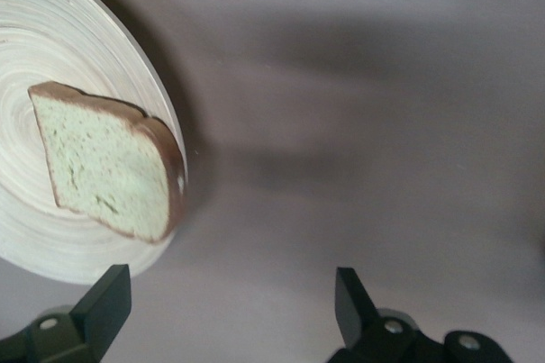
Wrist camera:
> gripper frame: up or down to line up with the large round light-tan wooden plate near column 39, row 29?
Up.
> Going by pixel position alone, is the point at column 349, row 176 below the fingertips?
No.
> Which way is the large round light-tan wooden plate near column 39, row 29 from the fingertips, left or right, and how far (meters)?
Left 0.158 meters.
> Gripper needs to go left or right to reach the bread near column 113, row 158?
Left.
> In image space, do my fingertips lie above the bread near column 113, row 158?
No.
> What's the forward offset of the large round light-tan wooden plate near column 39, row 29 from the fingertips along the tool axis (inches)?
4.8 inches.
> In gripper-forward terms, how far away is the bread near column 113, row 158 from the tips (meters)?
0.106 meters.
